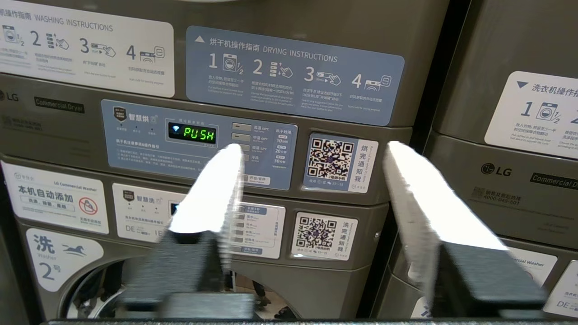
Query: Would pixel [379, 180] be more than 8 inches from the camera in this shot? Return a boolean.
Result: true
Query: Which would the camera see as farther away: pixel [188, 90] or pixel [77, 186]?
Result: pixel [77, 186]
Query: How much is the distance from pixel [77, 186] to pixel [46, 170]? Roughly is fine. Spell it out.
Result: two inches
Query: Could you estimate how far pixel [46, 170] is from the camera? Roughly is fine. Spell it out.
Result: nineteen inches
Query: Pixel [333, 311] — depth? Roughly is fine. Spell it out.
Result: twenty-two inches
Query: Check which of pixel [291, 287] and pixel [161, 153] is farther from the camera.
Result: pixel [291, 287]
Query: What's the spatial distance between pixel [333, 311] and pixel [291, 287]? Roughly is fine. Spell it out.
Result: four inches
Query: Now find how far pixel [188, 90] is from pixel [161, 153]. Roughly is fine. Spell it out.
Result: four inches
